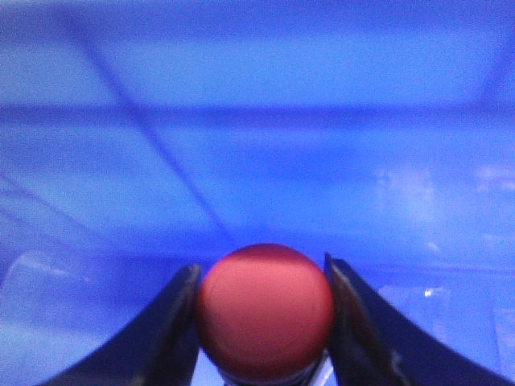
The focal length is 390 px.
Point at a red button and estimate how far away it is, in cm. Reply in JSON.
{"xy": [265, 311], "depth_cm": 9.9}
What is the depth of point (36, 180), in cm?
12.7
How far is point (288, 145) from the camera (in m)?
0.098
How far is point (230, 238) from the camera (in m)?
0.165
